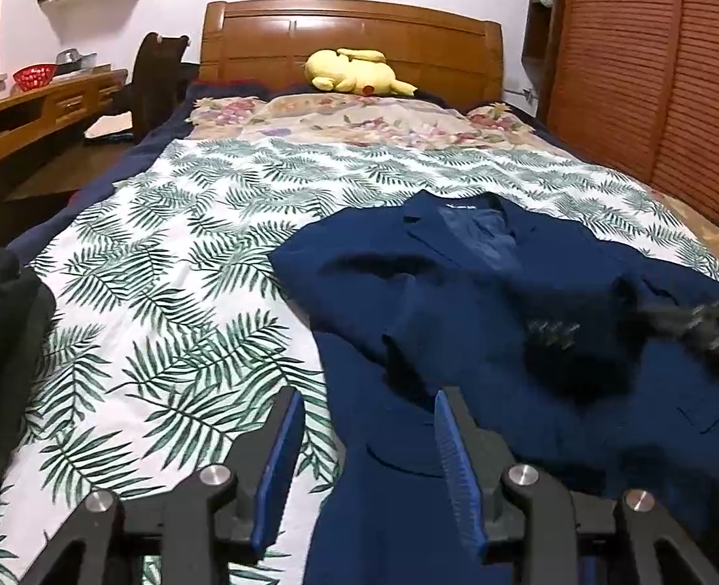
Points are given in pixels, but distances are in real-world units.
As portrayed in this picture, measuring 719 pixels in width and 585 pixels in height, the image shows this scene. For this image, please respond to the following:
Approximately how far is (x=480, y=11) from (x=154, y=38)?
5.188 ft

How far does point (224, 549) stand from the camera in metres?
0.061

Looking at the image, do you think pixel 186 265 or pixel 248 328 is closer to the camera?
pixel 248 328

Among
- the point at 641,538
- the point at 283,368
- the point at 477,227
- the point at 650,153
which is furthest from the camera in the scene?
the point at 650,153

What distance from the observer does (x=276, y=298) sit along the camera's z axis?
15.40 inches

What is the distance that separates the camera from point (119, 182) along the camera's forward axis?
710 millimetres

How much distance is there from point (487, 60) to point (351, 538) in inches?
82.95

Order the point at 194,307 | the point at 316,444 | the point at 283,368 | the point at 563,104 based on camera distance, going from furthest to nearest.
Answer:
the point at 563,104 → the point at 194,307 → the point at 283,368 → the point at 316,444

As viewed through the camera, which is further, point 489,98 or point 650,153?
point 489,98

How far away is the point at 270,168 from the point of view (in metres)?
0.779

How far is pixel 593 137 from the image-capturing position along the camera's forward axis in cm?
125.9

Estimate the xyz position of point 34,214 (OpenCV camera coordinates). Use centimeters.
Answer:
(-100.0, -24.0, 91.9)

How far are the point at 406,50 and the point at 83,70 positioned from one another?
1635 mm

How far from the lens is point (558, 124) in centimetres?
147.5

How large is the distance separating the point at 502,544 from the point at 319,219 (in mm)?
543

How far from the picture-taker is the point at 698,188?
2.626ft

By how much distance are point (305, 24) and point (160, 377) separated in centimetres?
179.0

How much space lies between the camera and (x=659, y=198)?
72.6cm

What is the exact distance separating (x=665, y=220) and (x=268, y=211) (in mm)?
776

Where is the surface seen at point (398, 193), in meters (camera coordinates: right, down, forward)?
(0.070, -0.180, 0.716)

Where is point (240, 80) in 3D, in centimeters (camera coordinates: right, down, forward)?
(-52.8, -92.8, 154.1)

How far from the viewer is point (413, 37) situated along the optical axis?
1613 millimetres

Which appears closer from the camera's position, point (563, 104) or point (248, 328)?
point (248, 328)
